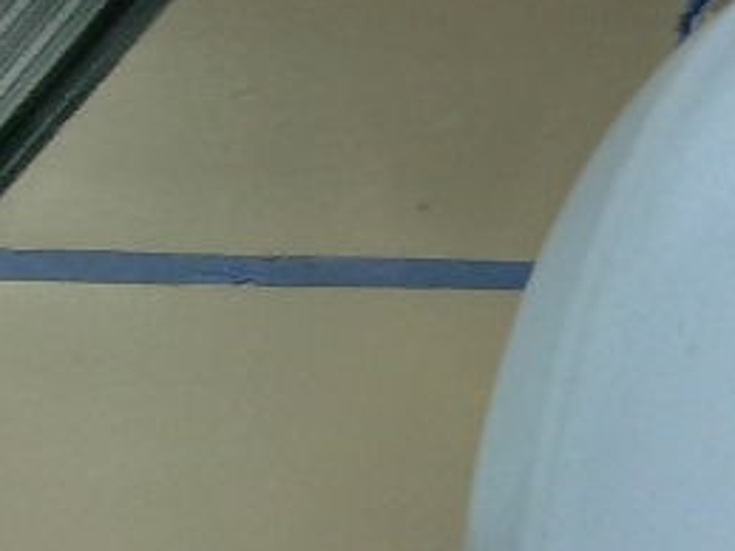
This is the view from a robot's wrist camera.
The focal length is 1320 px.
Relative to the camera, the spot at (x=432, y=541) sits at a depth of 45.0 cm.
In this image, the depth of the spot at (x=398, y=305) is roughly 40.5 cm.
The camera sees the spot at (x=151, y=12) at a depth of 30.6 cm.
